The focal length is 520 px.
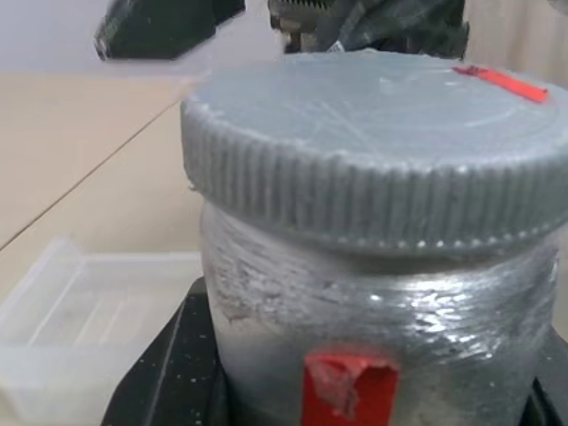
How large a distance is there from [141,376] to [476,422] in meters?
0.041

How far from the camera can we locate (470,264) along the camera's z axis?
53mm

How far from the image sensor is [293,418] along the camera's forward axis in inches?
2.30

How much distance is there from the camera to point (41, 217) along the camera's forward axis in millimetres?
383

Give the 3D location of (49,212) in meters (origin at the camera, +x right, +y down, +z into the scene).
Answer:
(-0.175, 0.000, 0.391)

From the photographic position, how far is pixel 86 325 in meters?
0.261

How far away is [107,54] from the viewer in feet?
0.454

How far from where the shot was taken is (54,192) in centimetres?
42.3

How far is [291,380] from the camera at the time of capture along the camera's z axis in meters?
0.057

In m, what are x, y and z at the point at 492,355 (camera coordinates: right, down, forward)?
(0.023, 0.016, 0.056)

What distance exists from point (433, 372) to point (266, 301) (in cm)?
2.0

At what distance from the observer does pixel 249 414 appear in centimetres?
6.3

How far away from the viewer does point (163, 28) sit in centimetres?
15.3

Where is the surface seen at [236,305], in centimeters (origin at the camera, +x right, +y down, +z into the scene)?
(-0.5, 1.1, 5.9)

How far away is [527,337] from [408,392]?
15mm

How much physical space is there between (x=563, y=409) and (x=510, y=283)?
1.8 cm
